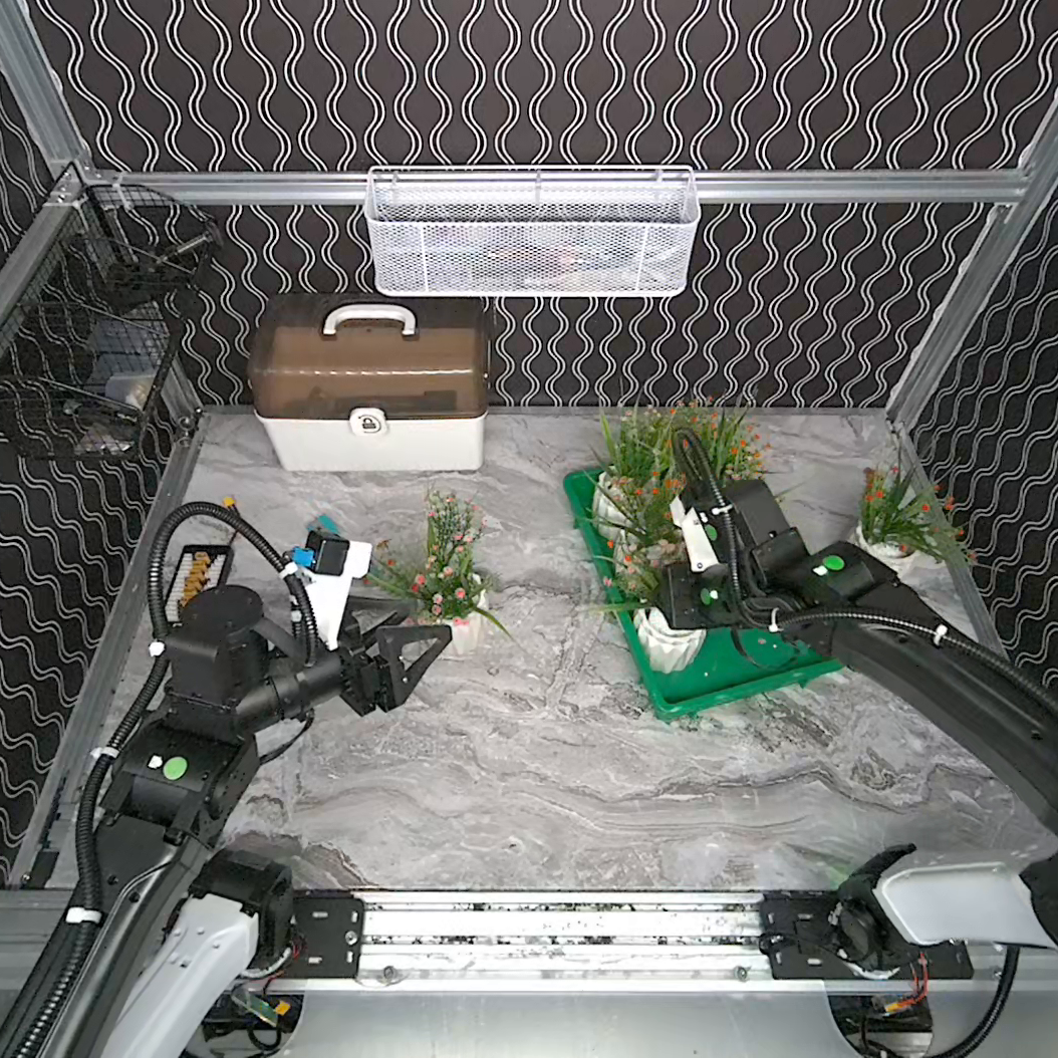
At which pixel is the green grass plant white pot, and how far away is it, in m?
(640, 459), 1.012 m
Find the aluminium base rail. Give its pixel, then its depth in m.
(527, 929), 0.771 m
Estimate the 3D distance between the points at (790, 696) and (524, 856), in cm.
37.8
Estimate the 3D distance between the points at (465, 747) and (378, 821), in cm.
12.5
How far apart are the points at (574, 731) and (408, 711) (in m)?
0.204
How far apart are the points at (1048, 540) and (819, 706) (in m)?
0.347
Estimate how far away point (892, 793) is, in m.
0.850
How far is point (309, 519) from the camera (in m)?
1.092
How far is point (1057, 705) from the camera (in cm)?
46.7
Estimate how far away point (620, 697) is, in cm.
92.4
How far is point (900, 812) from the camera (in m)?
0.838
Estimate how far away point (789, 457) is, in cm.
116.7
